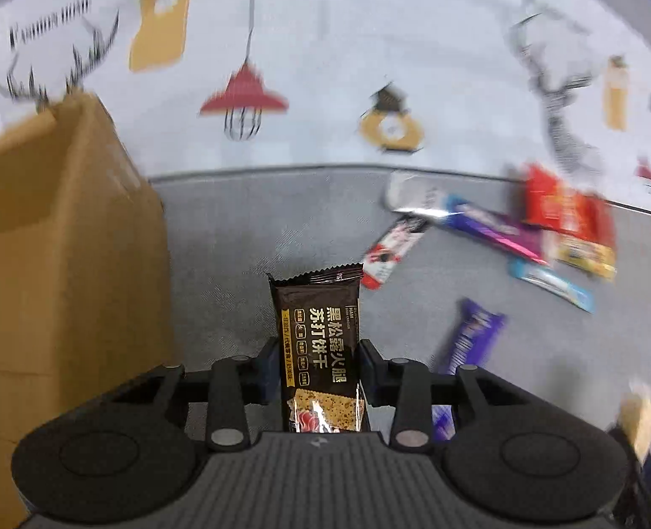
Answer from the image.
**Question:** What's the distance to the red pack at pixel column 562, row 202 from the camera position, in metres? Return JSON.
**Answer:** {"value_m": 0.235}

**Question:** How far into the scene is pixel column 196, row 267, counting from the camera, in metres? Return JSON.
**Answer:** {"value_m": 0.215}

**Question:** Find the red-and-white bar. Give the pixel, then the depth in metres. Return JSON.
**Answer:** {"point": [393, 250], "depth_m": 0.227}

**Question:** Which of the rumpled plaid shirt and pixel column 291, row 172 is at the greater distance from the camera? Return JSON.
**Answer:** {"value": null}

**Question:** Say the depth of pixel column 406, row 220. Report lengths in metres. Return JSON.
**Answer:** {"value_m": 0.237}

**Question:** At which pixel can you see a purple bar, and how far away, in metres? Return JSON.
**Answer:** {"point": [474, 337], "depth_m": 0.201}

